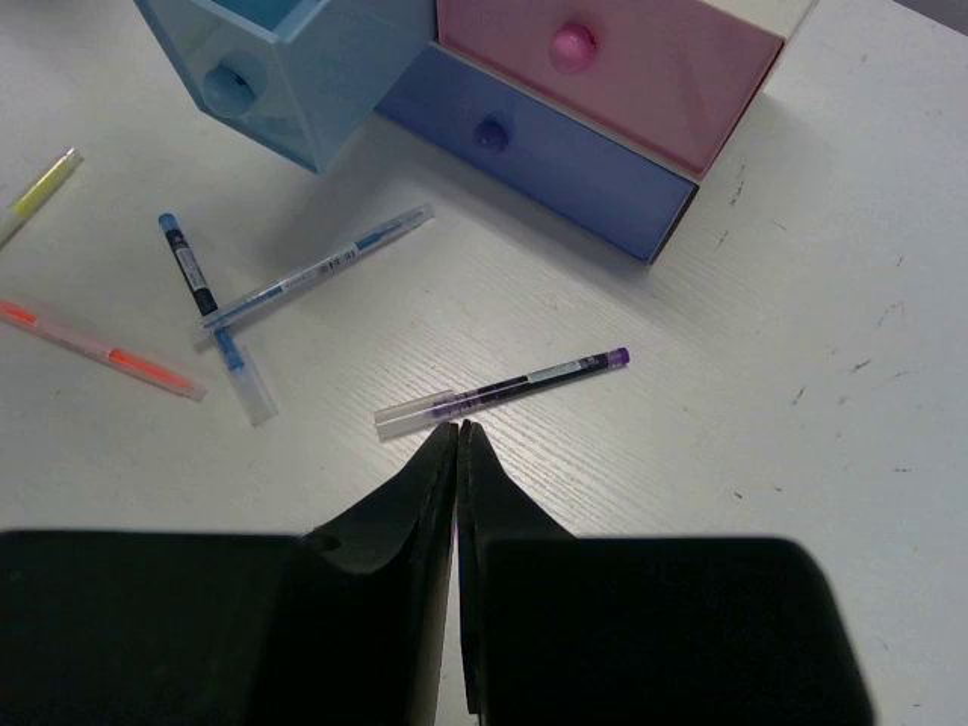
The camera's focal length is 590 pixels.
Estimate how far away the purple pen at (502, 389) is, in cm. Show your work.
Actual span ~ 14.1 cm
Opposite edges: (375, 428), (627, 352)
Apparent span = sqrt((627 - 375)**2 + (428 - 352)**2) = 263 px
Distance from the camera = focal length * actual span / apparent span = 590 * 14.1 / 263 = 31.6 cm
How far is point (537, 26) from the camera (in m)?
0.256
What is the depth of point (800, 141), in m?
0.387
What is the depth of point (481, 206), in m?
0.361
